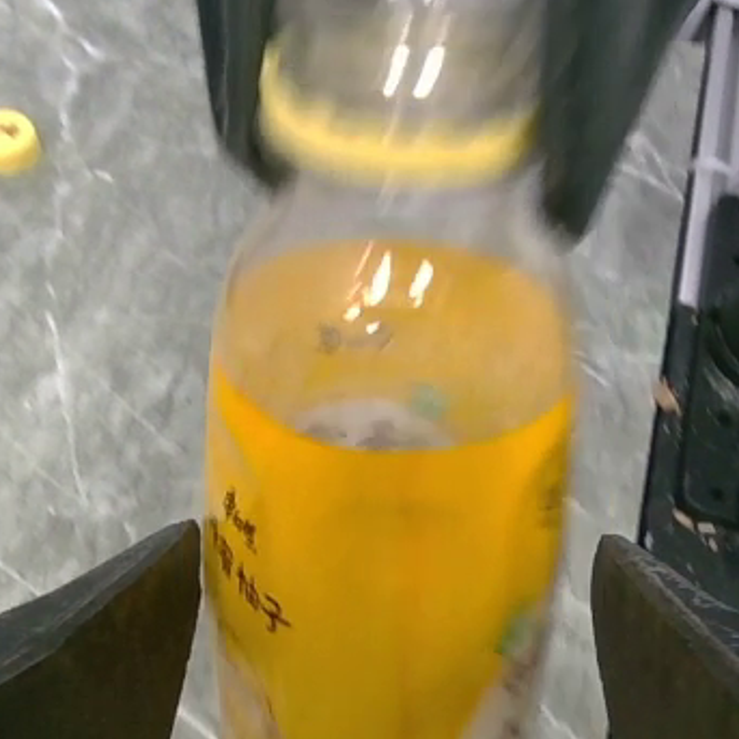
Checking alignment with the small yellow cap at pixel (5, 143): does the arm go left or right? -> left
how much further does the gripper need to advance to be level with the small yellow cap at pixel (5, 143) -> 270 mm
How far off are the gripper fingertips from the bottle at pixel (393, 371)? -> 62 mm
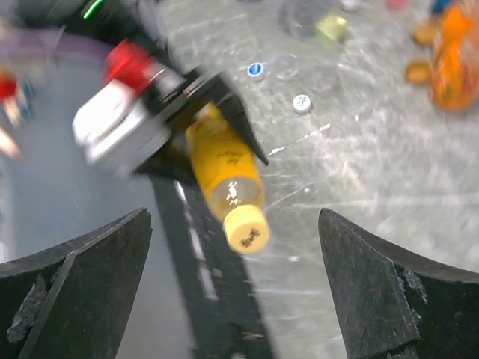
Checking alignment with the white cap at pixel (301, 102): does the arm go left or right? -> right
how much further does the gripper need to advance to be level with the white cap at pixel (301, 102) -> 334 mm
How far off are the gripper fingertips from the yellow cap at pixel (245, 224)? -> 51 mm
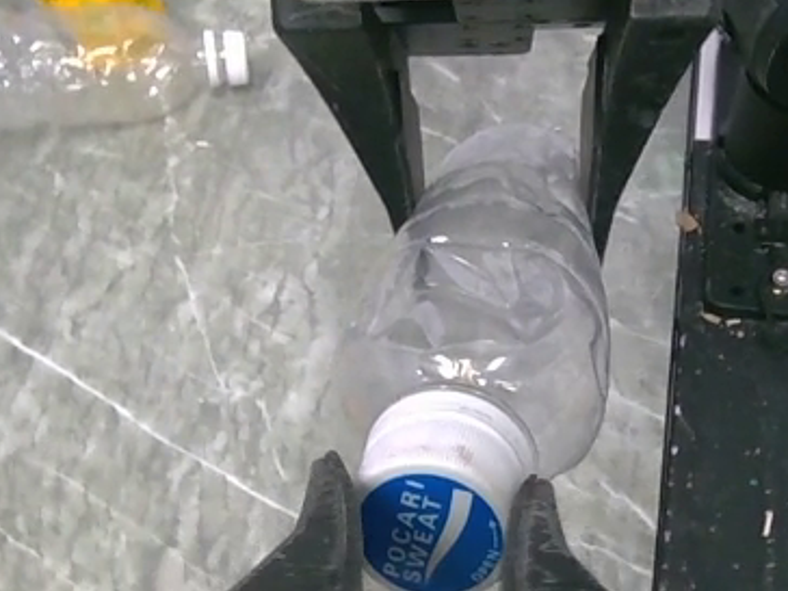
Checking alignment with the white cap at pixel (226, 46): does the arm go left or right? -> left
how much further does the gripper need to advance to be level with the white cap at pixel (226, 46) -> 384 mm
How far off are the gripper fingertips from the bottle cap at pixel (447, 462)? -> 16 mm
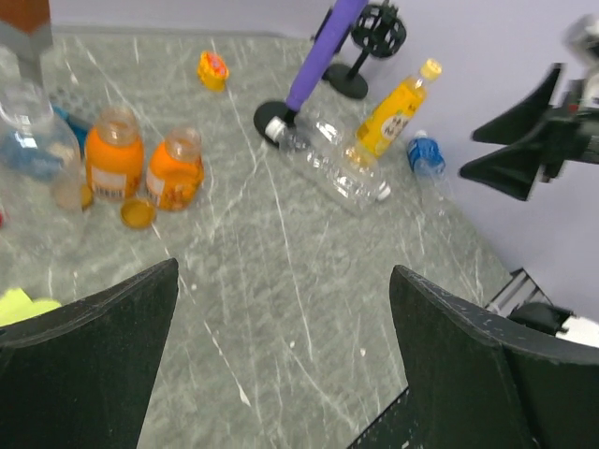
Checking alignment with the bottle cap at pixel (138, 212): does the arm go left or right? -> left
how much further does the gripper need to advance to be level with the bottle cap at pixel (138, 212) -> 223 mm
